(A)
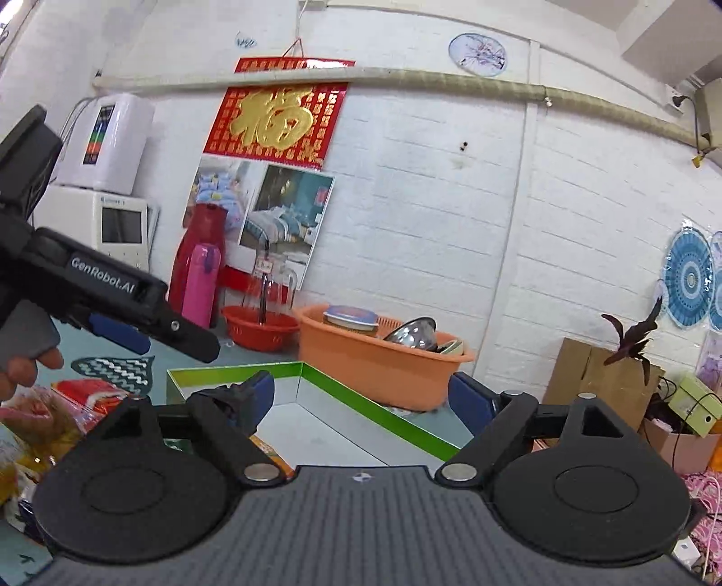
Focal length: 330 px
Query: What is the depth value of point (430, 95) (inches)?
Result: 29.4
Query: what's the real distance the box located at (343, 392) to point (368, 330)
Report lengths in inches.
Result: 8.5
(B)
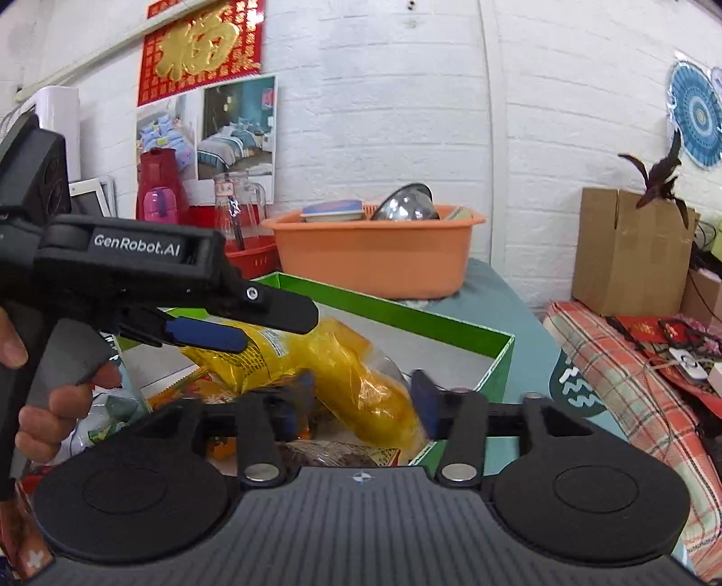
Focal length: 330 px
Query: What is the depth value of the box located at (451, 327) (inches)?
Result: 10.0
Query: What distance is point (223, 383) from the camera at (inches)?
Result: 9.8
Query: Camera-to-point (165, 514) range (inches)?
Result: 1.5
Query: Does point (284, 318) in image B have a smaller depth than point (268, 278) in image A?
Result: yes
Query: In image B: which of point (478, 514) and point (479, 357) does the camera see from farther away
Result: point (479, 357)
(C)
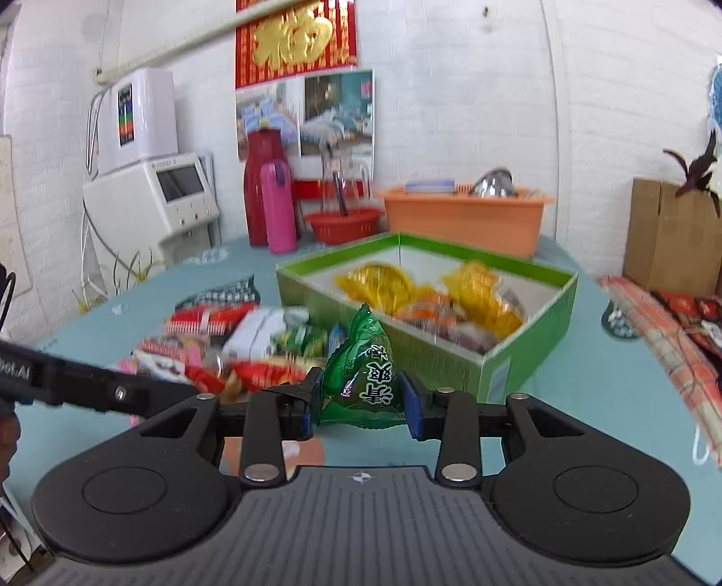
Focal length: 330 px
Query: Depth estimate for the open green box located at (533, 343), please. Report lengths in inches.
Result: 9.8
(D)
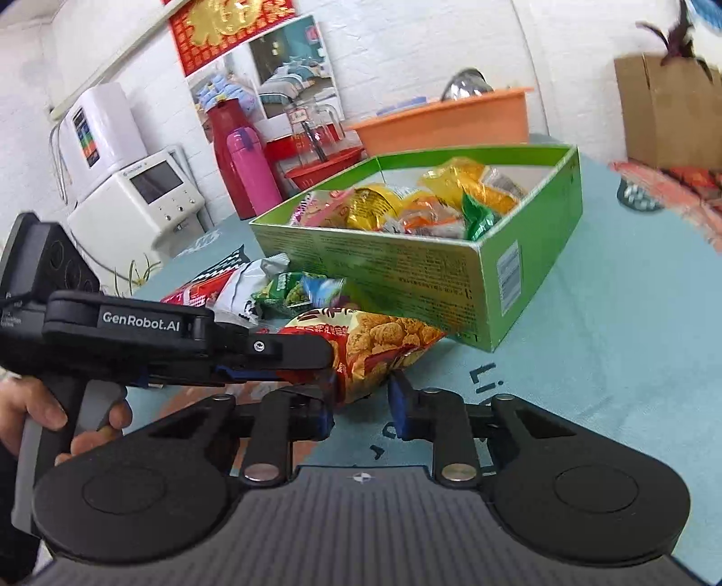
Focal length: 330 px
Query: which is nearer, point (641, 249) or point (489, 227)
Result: point (489, 227)
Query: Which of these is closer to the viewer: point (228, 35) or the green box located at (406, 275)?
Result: green box located at (406, 275)
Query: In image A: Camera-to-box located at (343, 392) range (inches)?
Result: 16.9
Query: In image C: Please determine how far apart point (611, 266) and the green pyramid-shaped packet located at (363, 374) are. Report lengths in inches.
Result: 34.5
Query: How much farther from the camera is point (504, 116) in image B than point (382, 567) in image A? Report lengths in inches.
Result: 21.3
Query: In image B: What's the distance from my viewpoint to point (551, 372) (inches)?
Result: 11.3
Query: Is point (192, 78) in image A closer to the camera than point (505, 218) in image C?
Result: no
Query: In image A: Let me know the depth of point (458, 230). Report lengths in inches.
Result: 30.1
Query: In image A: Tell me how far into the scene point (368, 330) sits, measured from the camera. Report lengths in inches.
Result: 24.9
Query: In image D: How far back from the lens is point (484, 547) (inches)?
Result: 1.5
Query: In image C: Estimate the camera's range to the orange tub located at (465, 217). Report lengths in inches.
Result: 20.9
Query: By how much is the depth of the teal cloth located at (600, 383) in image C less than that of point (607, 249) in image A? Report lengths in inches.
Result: 18.5
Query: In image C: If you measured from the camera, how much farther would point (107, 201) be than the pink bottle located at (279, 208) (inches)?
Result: 4.0
